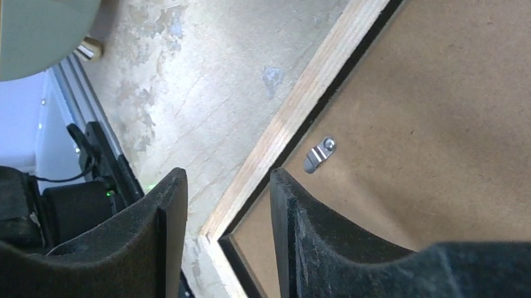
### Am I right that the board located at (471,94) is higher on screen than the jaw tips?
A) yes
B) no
A) yes

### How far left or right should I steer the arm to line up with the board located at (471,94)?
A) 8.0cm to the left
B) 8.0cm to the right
B) 8.0cm to the right

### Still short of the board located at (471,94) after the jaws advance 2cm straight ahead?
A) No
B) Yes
A) No

